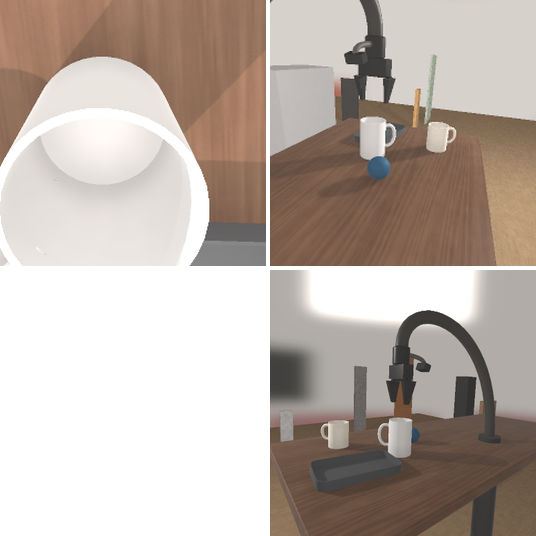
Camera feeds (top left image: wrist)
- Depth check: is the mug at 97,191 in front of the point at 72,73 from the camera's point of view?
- no
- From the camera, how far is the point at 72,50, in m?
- Close to 0.262m.
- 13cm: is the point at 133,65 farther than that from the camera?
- yes
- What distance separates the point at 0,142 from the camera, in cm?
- Approximately 27.5cm.
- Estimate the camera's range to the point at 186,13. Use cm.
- About 26.0cm.
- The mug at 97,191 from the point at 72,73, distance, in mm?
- About 71mm, straight-line.
